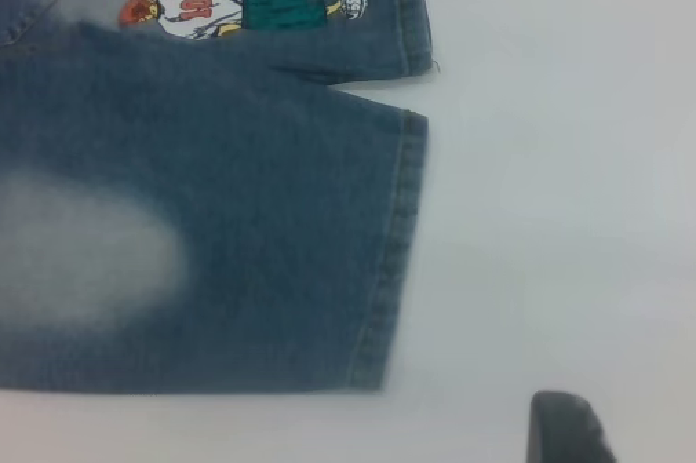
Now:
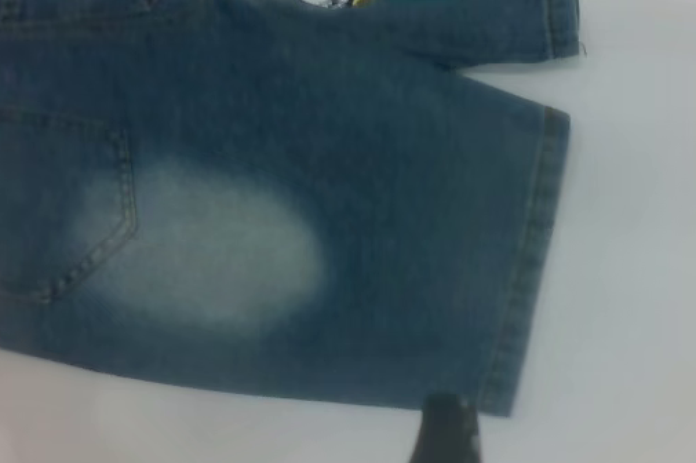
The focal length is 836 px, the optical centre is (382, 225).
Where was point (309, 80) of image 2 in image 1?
[174, 97]
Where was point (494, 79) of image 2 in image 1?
[356, 92]
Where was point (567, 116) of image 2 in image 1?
[424, 118]
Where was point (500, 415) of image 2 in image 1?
[371, 387]
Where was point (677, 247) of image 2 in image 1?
[534, 227]
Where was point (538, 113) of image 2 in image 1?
[397, 116]
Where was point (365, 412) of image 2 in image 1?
[229, 399]
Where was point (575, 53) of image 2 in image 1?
[429, 68]
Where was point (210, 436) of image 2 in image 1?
[55, 437]
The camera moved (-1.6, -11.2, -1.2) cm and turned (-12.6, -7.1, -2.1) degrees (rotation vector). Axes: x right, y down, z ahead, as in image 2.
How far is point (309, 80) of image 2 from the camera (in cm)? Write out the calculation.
Same point in image 1: (174, 97)
Lens distortion: small
With the camera's turn undone = (174, 97) rotated by (12.6, 7.1, 2.1) degrees = (281, -102)
Disparity in y = -102 − 80 = -182 px
Pixels from centre = -102 − 225 = -327 px
Depth = (focal length × move down − pixels from centre × move ahead) / disparity = (836 × (-11.2) − (-327) × (-1.2)) / (-182) = (-9363.2 − 392.4) / (-182) = -9755.6 / (-182) = 53.6 cm
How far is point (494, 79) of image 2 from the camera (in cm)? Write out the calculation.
Same point in image 1: (356, 92)
Lens distortion: small
With the camera's turn undone = (356, 92) rotated by (12.6, 7.1, 2.1) degrees = (471, -107)
Disparity in y = -107 − 79 = -186 px
Pixels from centre = -107 − 225 = -332 px
Depth = (focal length × move down − pixels from centre × move ahead) / disparity = (836 × (-11.2) − (-332) × (-1.2)) / (-186) = (-9363.2 − 398.4) / (-186) = -9761.6 / (-186) = 52.5 cm
